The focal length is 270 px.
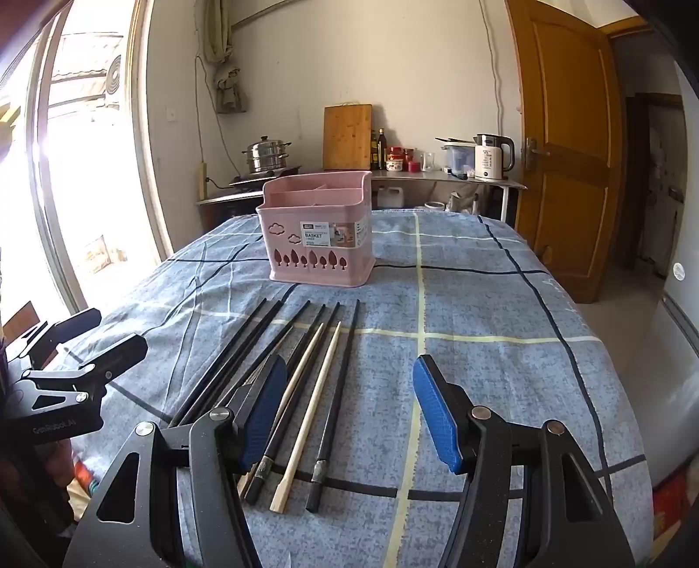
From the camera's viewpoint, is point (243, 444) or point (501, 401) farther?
point (501, 401)

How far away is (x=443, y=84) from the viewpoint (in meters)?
1.19

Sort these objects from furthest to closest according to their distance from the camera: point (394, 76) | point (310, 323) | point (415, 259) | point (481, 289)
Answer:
1. point (394, 76)
2. point (415, 259)
3. point (481, 289)
4. point (310, 323)

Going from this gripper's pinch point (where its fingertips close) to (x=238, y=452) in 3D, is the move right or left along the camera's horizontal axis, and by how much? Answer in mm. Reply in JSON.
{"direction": "left", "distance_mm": 32}

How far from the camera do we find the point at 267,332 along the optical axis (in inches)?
11.02

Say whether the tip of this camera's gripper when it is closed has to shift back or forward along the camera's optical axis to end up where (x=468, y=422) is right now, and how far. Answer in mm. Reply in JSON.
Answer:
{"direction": "back", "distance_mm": 59}

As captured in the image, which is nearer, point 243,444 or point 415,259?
point 243,444

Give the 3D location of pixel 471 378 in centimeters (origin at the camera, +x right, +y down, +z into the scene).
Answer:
(10.6, 7.2, 20.5)

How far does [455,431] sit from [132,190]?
1721 mm

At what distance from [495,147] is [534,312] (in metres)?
1.11

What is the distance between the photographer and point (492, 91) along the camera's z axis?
3.698 ft

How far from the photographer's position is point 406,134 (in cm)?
141.9

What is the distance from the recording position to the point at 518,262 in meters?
0.37

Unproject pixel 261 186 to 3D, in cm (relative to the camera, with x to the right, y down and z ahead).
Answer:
(-47.2, -58.4, 133.2)

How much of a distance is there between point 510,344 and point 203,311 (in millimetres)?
365

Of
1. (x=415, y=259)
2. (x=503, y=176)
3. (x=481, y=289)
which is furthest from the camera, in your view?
(x=503, y=176)

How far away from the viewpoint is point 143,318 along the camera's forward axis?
0.32 meters

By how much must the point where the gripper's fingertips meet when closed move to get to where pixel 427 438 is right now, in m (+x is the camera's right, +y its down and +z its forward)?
(0.055, 0.065, 0.034)

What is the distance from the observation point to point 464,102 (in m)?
1.22

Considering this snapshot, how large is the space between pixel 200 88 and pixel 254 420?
6.286 ft

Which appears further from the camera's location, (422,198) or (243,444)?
(422,198)

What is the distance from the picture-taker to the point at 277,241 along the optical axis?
1.166 feet

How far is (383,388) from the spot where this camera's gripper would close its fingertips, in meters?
0.09

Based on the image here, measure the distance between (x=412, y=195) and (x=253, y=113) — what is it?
4.103 ft

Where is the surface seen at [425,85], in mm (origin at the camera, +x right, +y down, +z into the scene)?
(471, -1261, 1223)

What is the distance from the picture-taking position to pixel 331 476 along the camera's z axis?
5.72 inches

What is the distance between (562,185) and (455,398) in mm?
1610
